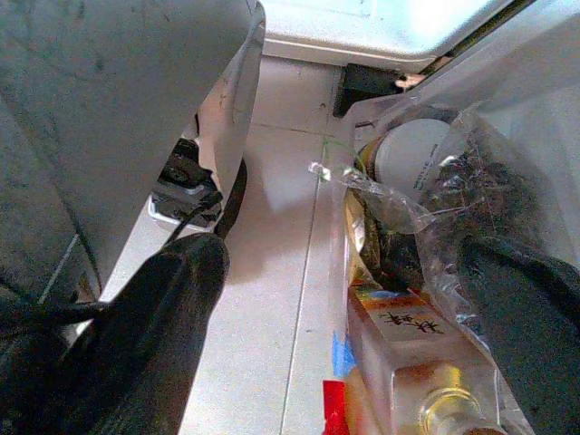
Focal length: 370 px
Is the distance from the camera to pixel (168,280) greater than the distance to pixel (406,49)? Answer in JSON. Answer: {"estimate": false}
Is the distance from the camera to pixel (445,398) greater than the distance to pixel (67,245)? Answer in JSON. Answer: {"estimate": true}
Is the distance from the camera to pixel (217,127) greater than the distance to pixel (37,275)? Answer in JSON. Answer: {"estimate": true}
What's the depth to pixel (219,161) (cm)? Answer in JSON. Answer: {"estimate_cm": 35}
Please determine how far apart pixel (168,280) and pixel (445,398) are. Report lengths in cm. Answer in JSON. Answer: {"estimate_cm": 21}
